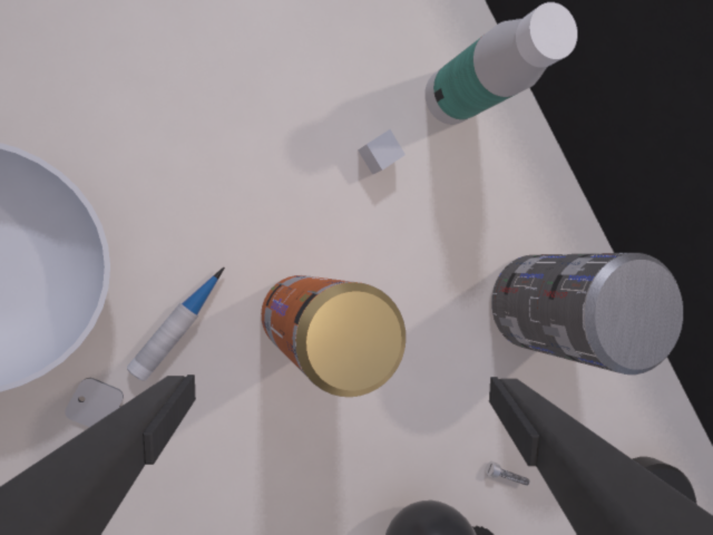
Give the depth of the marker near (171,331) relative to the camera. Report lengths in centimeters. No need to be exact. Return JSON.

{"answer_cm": 33}

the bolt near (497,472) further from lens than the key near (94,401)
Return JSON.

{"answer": true}

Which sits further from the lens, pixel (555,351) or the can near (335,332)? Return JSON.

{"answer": "pixel (555,351)"}

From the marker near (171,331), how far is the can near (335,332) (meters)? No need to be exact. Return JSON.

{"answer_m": 0.14}

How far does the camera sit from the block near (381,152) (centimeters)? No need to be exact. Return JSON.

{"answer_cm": 36}

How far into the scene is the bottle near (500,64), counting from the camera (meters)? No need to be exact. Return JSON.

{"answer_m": 0.31}

